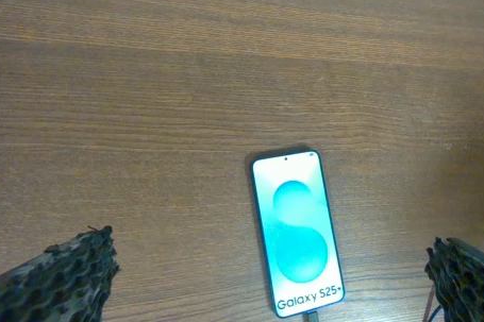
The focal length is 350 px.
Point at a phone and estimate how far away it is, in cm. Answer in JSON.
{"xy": [289, 183], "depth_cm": 35.6}
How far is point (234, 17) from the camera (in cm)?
37.9
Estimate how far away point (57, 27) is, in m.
0.328
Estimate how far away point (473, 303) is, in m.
0.080
